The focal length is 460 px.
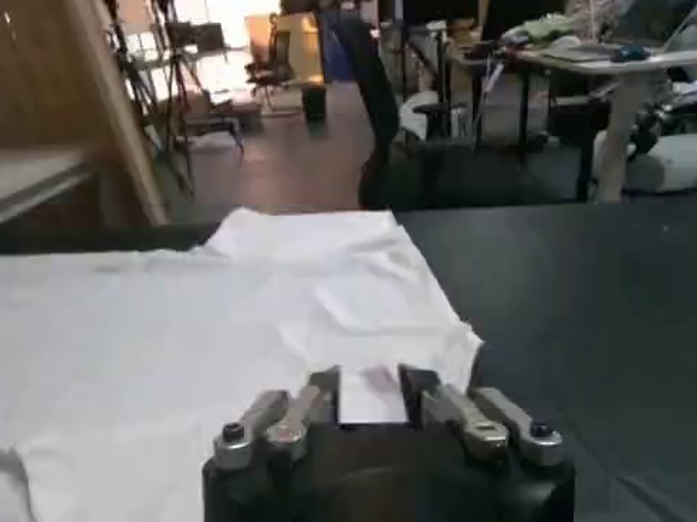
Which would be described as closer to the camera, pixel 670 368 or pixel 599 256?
pixel 670 368

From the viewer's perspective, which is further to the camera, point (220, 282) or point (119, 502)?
point (220, 282)

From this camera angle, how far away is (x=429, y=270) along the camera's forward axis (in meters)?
0.394

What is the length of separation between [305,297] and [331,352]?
0.076 m

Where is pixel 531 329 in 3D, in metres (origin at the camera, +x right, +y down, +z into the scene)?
(0.126, 0.047, 0.317)

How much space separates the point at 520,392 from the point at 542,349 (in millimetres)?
44

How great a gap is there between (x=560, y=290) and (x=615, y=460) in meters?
0.155

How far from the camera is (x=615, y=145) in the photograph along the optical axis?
1.491 metres

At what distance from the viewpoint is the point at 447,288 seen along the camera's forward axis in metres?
0.368

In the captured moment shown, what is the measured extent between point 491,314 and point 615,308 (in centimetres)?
8.9

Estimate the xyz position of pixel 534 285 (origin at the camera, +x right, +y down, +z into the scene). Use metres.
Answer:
(0.146, 0.020, 0.363)

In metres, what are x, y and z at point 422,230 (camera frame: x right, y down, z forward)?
(0.073, -0.030, 0.460)

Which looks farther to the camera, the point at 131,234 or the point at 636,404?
the point at 131,234

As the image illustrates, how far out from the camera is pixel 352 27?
1.468m

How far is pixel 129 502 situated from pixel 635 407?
0.267m

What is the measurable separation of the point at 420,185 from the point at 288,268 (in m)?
1.164

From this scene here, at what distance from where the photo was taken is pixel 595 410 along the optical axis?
0.253m

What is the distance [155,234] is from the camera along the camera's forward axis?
1.670ft

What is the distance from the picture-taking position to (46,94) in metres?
1.312

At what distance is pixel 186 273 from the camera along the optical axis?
16.59 inches

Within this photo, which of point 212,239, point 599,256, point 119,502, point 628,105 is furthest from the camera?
point 628,105

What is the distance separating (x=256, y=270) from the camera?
0.414 metres

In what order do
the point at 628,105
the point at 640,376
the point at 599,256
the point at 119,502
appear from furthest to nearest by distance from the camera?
the point at 628,105 > the point at 599,256 > the point at 640,376 > the point at 119,502
